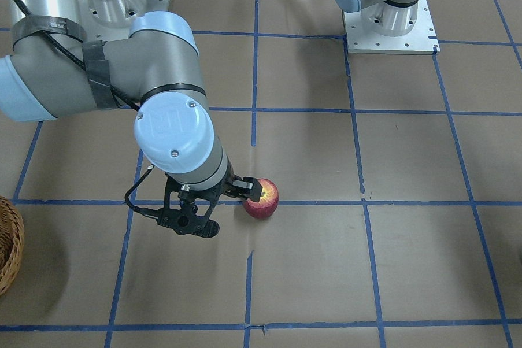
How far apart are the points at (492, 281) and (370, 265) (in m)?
0.242
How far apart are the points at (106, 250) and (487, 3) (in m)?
1.213
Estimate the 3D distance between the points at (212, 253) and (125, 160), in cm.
29.0
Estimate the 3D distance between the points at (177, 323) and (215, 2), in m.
0.842
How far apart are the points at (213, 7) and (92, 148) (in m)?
0.517
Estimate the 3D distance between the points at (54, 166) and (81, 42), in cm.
51.6
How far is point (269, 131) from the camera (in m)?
0.943
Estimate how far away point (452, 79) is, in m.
1.043
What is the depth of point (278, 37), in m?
1.092
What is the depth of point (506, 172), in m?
0.916
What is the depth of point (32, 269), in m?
0.765
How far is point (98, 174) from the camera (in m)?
0.867
